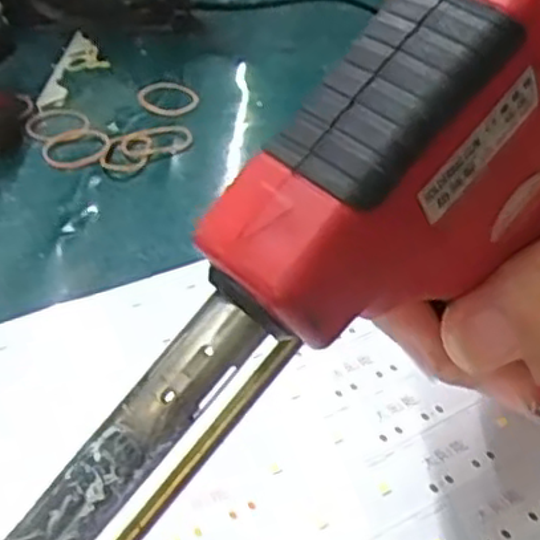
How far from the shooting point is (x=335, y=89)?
149 mm

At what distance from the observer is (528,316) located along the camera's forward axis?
17.8cm

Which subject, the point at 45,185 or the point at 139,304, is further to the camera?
the point at 45,185

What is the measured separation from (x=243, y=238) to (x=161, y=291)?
0.168 meters

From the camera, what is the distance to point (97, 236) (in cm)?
34.5

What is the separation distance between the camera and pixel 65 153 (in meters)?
0.406

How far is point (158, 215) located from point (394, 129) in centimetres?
23.2

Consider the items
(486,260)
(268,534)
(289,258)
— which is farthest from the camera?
(268,534)

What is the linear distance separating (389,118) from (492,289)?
5.5 cm

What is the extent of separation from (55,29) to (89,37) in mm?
22

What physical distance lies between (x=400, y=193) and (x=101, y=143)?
288 mm

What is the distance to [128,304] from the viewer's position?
0.977 feet

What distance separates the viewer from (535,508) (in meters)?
0.226

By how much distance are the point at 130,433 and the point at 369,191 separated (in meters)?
0.060

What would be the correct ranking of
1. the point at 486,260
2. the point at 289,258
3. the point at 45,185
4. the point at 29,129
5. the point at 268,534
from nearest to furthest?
the point at 289,258
the point at 486,260
the point at 268,534
the point at 45,185
the point at 29,129

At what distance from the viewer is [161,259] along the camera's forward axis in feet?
1.115

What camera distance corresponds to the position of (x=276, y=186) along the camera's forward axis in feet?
0.473

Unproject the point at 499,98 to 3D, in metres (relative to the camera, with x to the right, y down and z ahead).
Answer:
(0.041, -0.031, 0.148)

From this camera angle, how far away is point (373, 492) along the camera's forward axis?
230 mm

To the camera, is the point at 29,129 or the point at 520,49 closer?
the point at 520,49

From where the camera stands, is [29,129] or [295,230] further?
[29,129]

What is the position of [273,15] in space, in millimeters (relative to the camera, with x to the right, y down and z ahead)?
(3, -163, 544)

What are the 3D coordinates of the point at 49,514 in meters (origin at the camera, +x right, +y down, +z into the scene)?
(-0.039, 0.043, 0.146)
